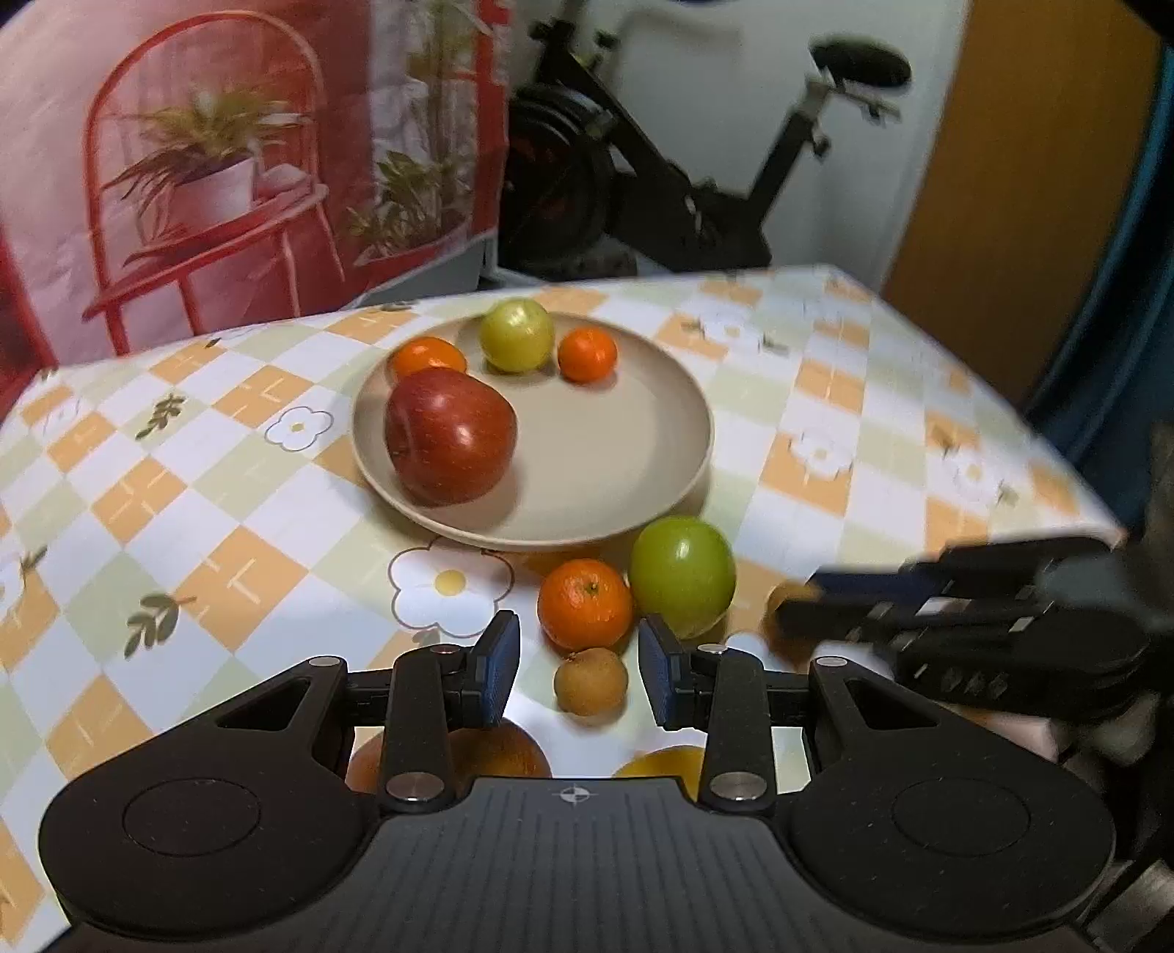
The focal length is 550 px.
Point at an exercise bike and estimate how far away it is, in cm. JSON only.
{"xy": [564, 193], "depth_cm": 119.9}
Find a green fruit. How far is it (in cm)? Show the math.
Position in the image: (682, 574)
Opposite edges: (635, 541), (729, 605)
Size in the image = √((729 - 635)² + (605 - 541)²) = 114 px
Real size ≈ 4.6 cm
Depth = focal length · real size / size in the image = 550 · 4.6 / 114 = 22.2 cm
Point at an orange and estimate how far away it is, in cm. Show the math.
Position in the image: (585, 600)
Opposite edges: (538, 610), (631, 597)
Size in the image = √((631 - 538)² + (610 - 597)²) = 94 px
Real size ≈ 3.7 cm
Depth = focal length · real size / size in the image = 550 · 3.7 / 94 = 21.6 cm
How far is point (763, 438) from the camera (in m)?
0.329
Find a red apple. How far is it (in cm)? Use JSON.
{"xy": [450, 432], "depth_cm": 23.3}
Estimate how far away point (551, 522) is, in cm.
26.6
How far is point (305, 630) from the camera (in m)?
0.217
